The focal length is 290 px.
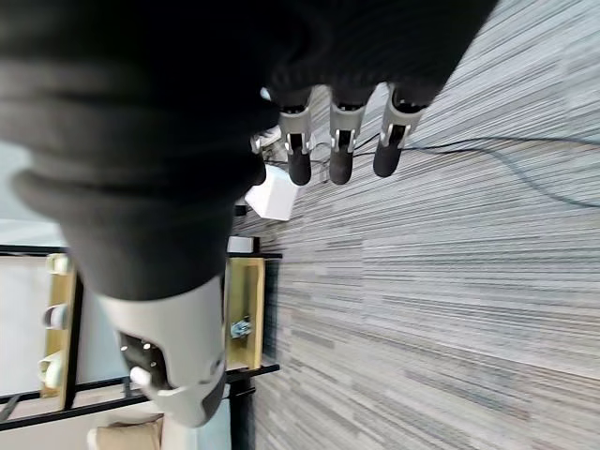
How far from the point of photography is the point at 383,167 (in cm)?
16.9

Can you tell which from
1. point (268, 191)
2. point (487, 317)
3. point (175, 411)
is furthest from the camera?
point (268, 191)

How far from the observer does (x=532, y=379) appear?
1.647 feet

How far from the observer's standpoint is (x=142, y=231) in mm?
52

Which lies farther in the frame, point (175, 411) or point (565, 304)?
point (565, 304)

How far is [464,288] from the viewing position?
61.7cm

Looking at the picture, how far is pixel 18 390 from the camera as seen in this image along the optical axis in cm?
102.6

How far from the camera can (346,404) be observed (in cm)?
89.6

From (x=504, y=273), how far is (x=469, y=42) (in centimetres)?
62.2

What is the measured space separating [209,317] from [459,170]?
721 mm

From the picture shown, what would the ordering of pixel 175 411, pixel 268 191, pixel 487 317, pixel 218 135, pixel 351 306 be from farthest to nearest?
1. pixel 268 191
2. pixel 351 306
3. pixel 487 317
4. pixel 175 411
5. pixel 218 135

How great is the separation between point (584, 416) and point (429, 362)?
0.271m

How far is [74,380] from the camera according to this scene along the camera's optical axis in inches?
39.99

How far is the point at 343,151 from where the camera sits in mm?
164

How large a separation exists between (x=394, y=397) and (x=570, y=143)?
65.6 centimetres

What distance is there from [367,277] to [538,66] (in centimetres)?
58.6

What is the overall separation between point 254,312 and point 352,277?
21.40 inches

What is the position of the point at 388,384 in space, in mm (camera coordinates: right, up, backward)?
(271, -378, -771)

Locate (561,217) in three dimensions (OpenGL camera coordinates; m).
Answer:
(0.460, 0.039, -0.484)

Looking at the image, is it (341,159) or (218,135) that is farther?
(341,159)

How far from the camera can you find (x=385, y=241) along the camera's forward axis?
80.9 cm

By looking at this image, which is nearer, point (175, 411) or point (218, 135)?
point (218, 135)

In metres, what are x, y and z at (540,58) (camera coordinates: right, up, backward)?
(0.464, 0.331, -0.521)
